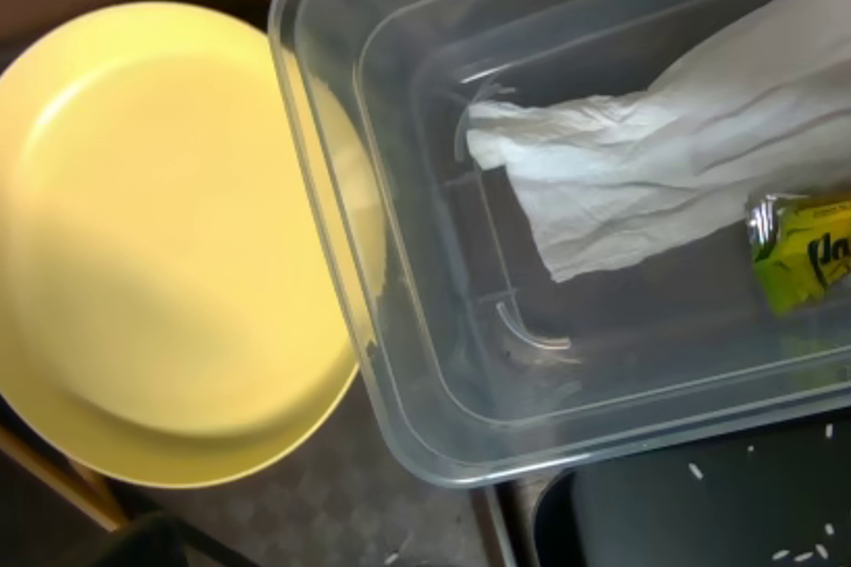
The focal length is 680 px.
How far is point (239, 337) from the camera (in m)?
0.275
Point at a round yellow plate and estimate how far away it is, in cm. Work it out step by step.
Pixel: (152, 318)
Endpoints: (70, 23), (199, 485)
Size in pixels = √((199 − 70)² + (485 − 23)²) = 480 px
Physical size ≈ 18.5 cm
Depth = focal length × physical size ÷ size in pixels = 680 × 18.5 ÷ 480 = 26.2 cm
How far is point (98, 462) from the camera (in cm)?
27.4
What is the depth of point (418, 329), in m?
0.193
